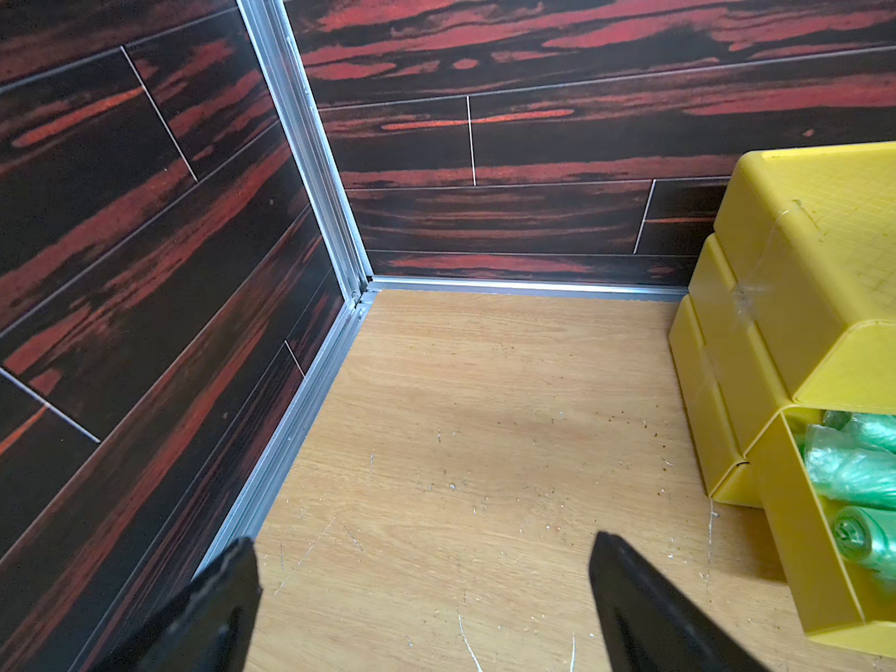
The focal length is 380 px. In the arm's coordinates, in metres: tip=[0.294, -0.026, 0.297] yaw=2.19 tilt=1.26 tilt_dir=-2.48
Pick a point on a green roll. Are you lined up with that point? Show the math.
Green roll: pixel (855, 474)
Where the gripper would land if lowered straight down: below the picture
Offset right in the picture ≈ 0.273 m
Offset up in the picture ≈ 0.088 m
Picture right, in the arm's axes = (cos(yaw), sin(yaw)) = (cos(2.19), sin(2.19)) = (-0.580, 0.814)
Picture up, in the arm's axes = (-sin(yaw), cos(yaw)) = (-0.814, -0.580)
Move = offset right · picture right + offset up · picture up = 0.273 · (-0.580, 0.814) + 0.088 · (-0.814, -0.580) = (-0.230, 0.171) m
Goal = tip + move = (0.294, -0.026) + (-0.230, 0.171) = (0.064, 0.145) m
Distance to move = √((-0.230)² + 0.171²) = 0.287 m
Lined up (within 0.02 m)? 0.287 ≥ 0.02, so no
